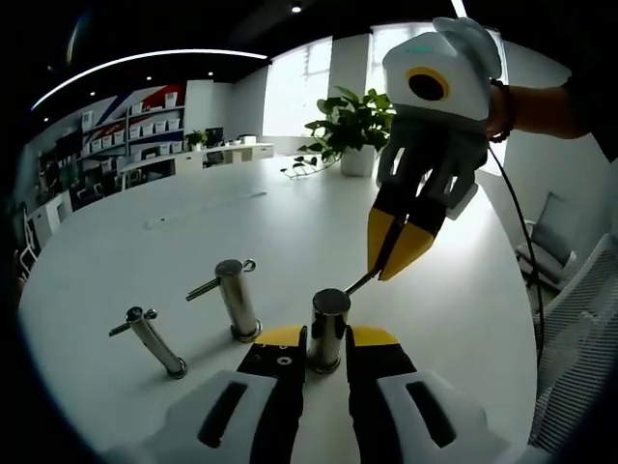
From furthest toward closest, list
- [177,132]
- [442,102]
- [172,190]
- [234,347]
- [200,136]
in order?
[177,132]
[200,136]
[172,190]
[234,347]
[442,102]

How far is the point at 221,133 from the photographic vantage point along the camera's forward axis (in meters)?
2.97

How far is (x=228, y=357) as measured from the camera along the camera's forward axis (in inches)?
4.75

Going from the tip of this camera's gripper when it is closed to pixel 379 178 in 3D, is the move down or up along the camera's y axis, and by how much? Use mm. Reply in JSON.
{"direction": "up", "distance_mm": 102}

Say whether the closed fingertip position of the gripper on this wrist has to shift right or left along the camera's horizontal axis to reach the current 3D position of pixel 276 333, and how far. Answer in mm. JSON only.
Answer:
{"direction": "left", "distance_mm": 26}

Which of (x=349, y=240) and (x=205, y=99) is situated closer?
(x=349, y=240)

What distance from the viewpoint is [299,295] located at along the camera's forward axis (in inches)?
7.52

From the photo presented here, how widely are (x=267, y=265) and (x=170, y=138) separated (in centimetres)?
509.9

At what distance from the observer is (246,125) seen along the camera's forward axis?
4.04 metres

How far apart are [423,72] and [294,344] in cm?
15.7

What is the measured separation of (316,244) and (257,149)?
3058 mm

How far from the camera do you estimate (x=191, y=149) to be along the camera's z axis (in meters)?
2.46

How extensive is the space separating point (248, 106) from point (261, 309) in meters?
5.02

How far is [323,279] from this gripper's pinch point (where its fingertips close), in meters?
0.10

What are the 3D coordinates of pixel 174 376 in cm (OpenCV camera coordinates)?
(-10.6, 10.1, 9.1)

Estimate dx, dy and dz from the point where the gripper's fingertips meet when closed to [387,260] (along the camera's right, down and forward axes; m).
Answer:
(0.042, -0.041, 0.020)

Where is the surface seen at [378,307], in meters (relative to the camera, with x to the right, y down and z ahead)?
(0.053, 0.068, 0.180)

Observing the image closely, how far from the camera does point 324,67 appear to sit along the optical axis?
2.41 meters

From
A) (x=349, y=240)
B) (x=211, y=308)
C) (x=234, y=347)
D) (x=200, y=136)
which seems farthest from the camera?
(x=200, y=136)

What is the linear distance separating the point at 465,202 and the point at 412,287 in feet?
0.41

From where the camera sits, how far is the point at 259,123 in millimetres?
3753

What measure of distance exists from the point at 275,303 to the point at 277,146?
3913 millimetres

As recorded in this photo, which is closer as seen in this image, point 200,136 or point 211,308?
point 211,308

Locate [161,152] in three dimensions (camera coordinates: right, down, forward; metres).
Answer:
(-3.566, -1.856, 3.251)

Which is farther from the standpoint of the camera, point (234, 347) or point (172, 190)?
point (172, 190)

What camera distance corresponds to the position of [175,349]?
0.370 feet

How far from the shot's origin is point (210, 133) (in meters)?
2.80
